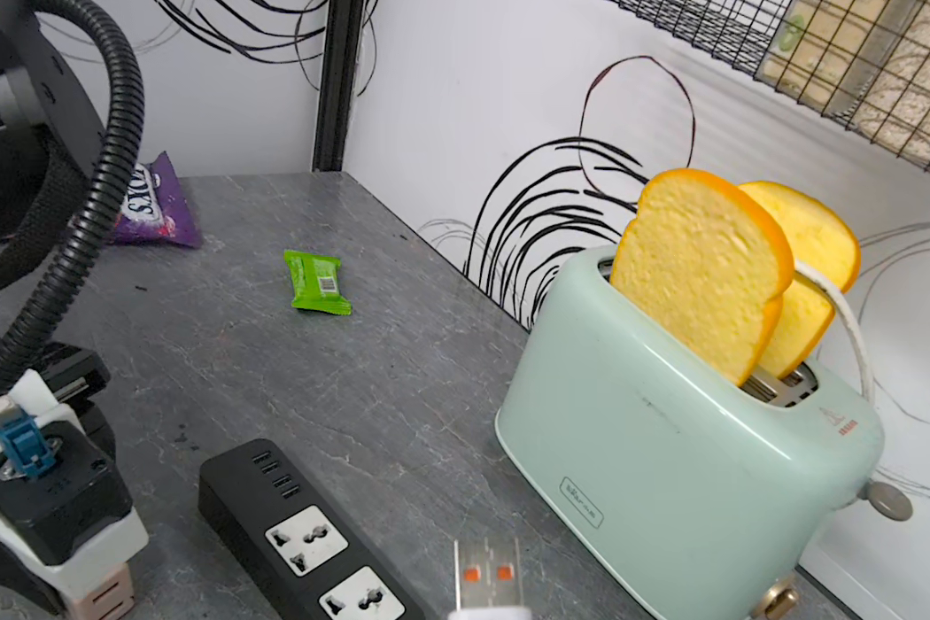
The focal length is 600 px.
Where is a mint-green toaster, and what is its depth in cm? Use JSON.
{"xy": [692, 476], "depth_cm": 34.4}
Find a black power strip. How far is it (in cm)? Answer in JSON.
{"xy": [326, 579], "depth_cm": 32.4}
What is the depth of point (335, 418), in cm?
45.6
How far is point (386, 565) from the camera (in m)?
0.377
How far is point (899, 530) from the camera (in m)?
0.472
